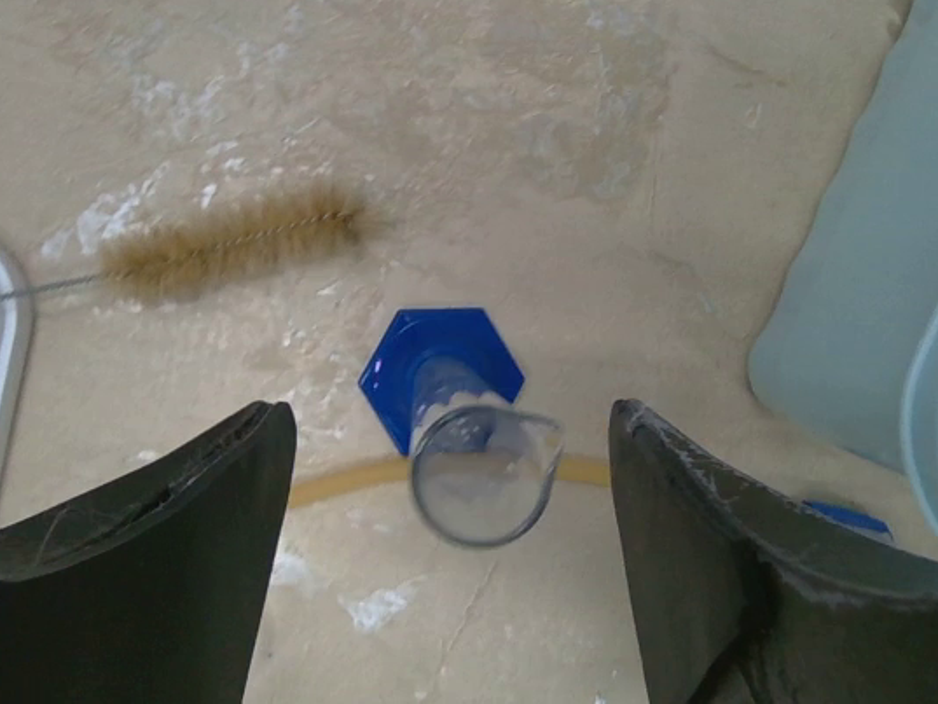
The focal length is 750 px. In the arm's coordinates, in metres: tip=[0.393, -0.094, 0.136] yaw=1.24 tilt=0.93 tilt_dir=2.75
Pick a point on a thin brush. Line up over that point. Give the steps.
Thin brush: pixel (234, 245)
Where the gripper would land: (437, 394)
Error right in the picture ≈ -0.072 m
Error up in the picture ≈ 0.052 m
Picture right, in the arm's axes = (cos(yaw), sin(yaw)) = (cos(1.24), sin(1.24)) = (0.325, 0.946)
Picture up, in the arm's axes = (-sin(yaw), cos(yaw)) = (-0.946, 0.325)
Move = error right * picture right + error up * picture up = -0.072 * (0.325, 0.946) + 0.052 * (-0.946, 0.325) = (-0.073, -0.051) m
Goal = tip + move = (0.393, -0.094) + (-0.073, -0.051) = (0.320, -0.145) m
Length of the move = sqrt((-0.073)^2 + (-0.051)^2) = 0.089 m
Lined up to begin with (within 0.02 m)? 0.089 >= 0.02, so no
